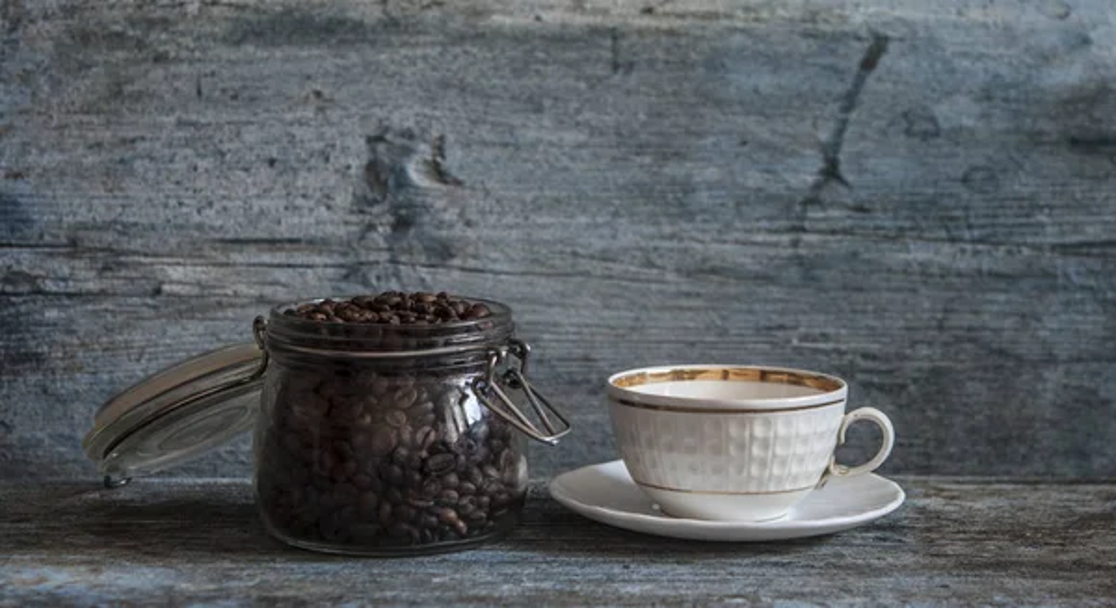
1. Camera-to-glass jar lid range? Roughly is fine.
92 centimeters
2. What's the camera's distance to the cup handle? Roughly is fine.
90 centimeters
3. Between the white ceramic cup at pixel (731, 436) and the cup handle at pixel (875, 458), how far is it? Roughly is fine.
7 centimeters
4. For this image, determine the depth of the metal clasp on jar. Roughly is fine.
90 centimeters
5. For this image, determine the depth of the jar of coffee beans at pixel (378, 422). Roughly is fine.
85 centimeters
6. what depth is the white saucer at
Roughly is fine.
87 centimeters
